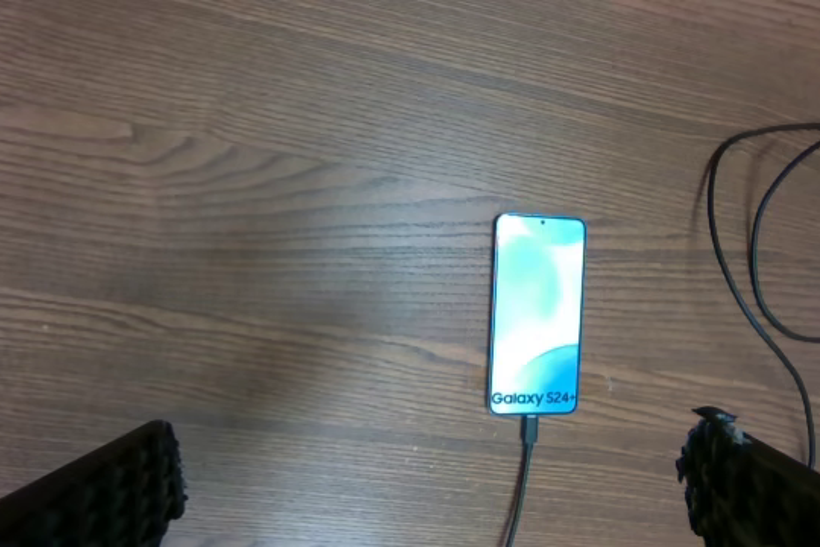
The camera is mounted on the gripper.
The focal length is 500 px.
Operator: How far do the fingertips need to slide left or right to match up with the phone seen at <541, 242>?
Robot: 0.096 meters to the right
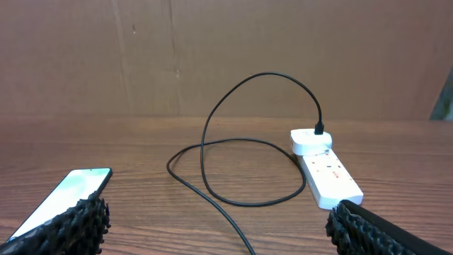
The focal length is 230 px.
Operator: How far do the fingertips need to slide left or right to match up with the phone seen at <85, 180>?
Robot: 0.234 meters to the left
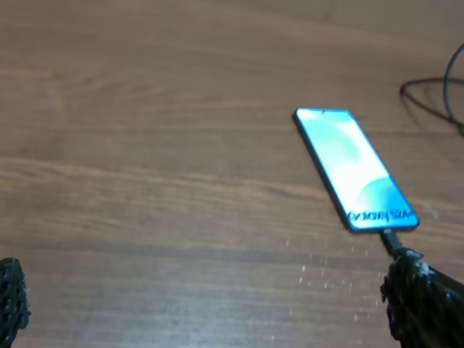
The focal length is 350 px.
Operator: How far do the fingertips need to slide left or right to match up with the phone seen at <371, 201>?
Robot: 0.164 meters to the right
